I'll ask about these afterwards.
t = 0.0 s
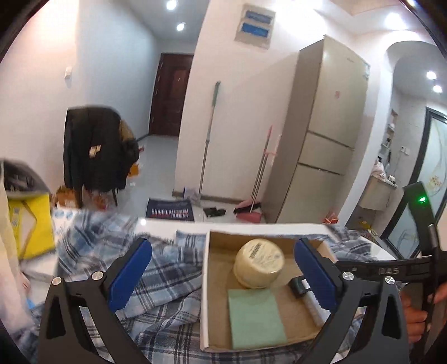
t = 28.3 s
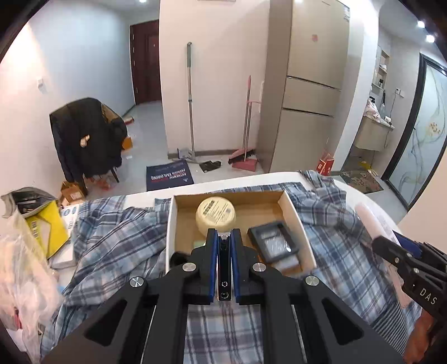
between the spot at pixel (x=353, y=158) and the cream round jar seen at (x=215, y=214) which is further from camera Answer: The spot at pixel (x=353, y=158)
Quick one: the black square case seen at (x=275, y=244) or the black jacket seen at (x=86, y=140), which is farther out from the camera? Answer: The black jacket
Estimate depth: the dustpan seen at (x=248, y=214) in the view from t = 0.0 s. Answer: 1586 millimetres
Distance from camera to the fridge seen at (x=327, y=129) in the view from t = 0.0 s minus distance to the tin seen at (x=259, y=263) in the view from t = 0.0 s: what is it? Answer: 819 millimetres
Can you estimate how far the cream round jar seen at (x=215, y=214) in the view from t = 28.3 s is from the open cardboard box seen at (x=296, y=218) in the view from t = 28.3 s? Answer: 155 millimetres
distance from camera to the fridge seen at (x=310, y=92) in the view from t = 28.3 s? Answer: 993 millimetres
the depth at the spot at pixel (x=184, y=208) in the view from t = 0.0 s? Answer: 1571 millimetres
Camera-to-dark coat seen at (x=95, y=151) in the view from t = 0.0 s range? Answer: 948 millimetres
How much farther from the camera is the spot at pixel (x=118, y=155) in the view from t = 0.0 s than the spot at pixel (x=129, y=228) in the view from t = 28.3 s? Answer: 771 millimetres
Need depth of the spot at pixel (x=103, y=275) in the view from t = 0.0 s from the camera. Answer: 63 millimetres
